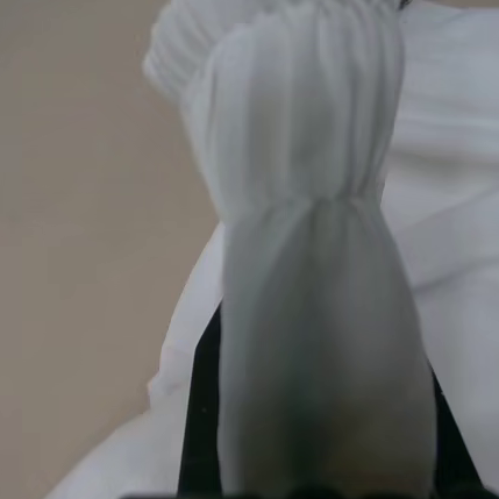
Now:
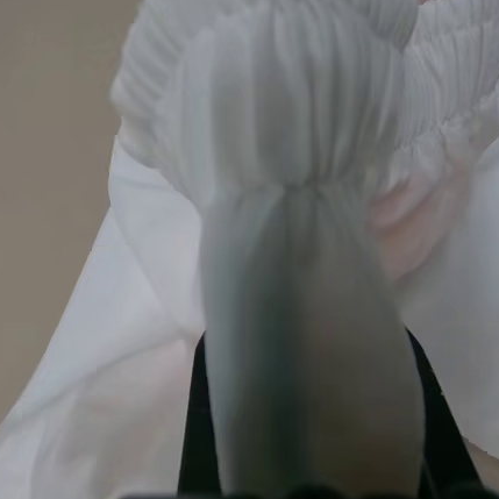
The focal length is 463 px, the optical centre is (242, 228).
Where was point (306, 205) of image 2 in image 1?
moved
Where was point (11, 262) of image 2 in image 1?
[16, 276]
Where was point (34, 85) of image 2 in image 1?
[34, 120]
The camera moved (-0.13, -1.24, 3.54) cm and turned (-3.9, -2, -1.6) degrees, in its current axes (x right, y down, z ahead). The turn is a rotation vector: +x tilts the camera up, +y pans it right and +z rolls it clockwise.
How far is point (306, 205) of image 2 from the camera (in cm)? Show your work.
Same point in image 1: it moved, so can't triangulate
Estimated depth ≈ 8.1 cm
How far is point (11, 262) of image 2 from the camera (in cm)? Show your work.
Same point in image 1: (16, 276)
Lens distortion: small
With the camera's turn undone = (16, 276) rotated by (3.9, 2, 1.6) degrees = (36, 238)
Shift in x = 36 - 11 = 25 px
Pixels from centre = 36 - 242 = -206 px
Depth = (focal length * move right - pixels from centre * move ahead) / shift = (463 * (-0.13) - (-206) * 3.54) / 25 = (-60.19 - (-729.24)) / 25 = 669.05 / 25 = 26.8 cm
